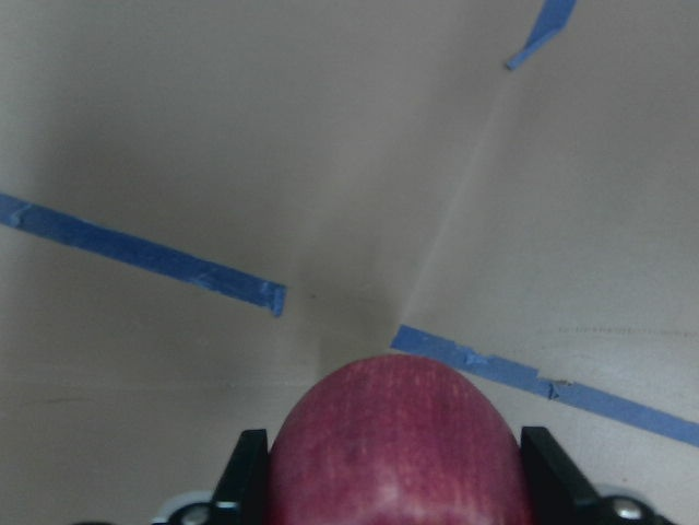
Say the depth of the apple. approximately 12.5 centimeters
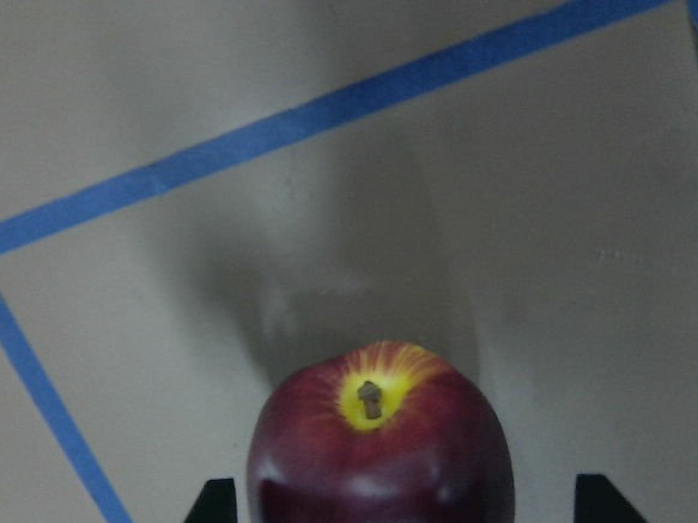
Say the depth of the apple. approximately 14.1 centimeters
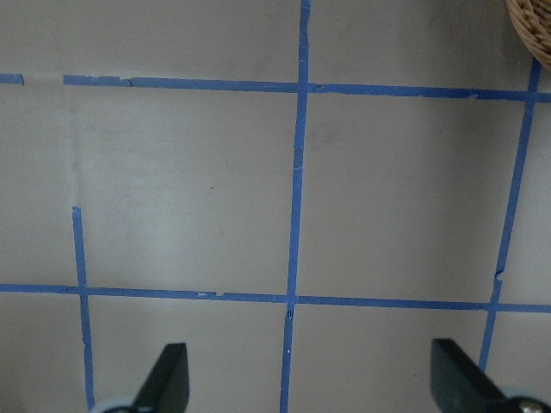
Say the depth of the basket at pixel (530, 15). approximately 32.8 centimeters
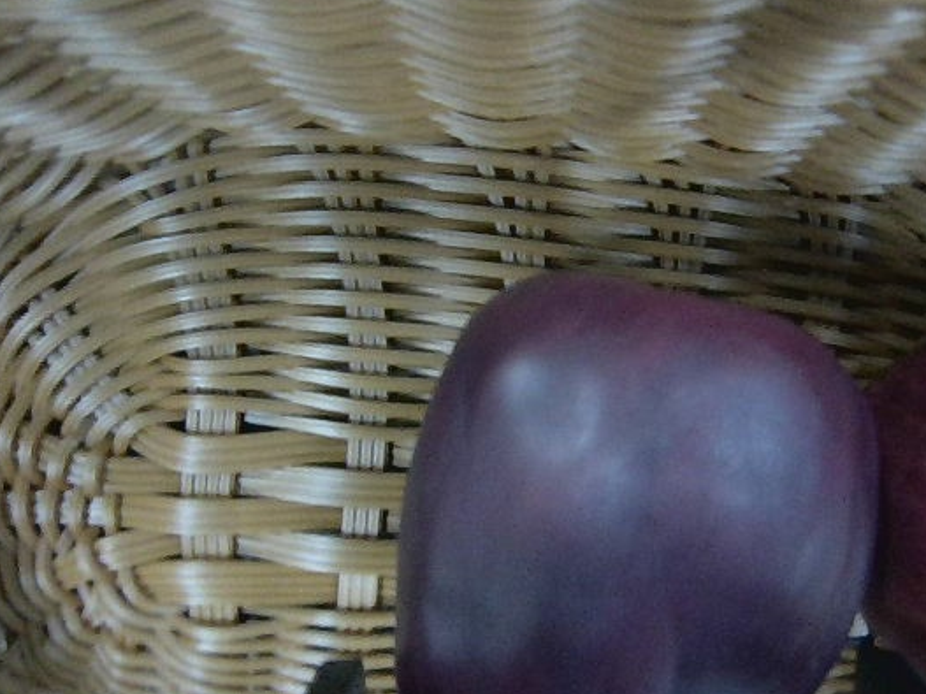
Say the depth of the apple at pixel (640, 522). approximately 11.6 centimeters
